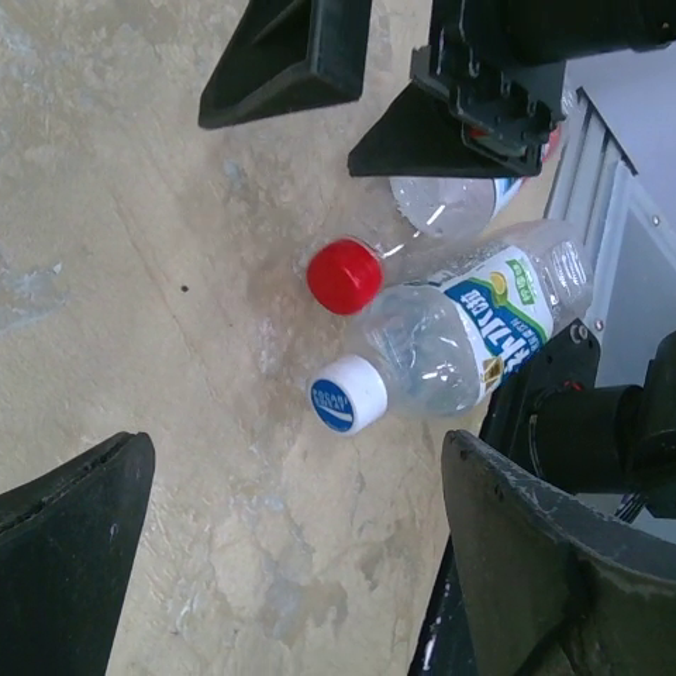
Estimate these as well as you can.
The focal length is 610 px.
Compared with 30 mm, is the bottle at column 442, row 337 narrower?
No
The bottle is the target. Which way does the blue label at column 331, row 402 have to move in the image to reach it, right or left?
right
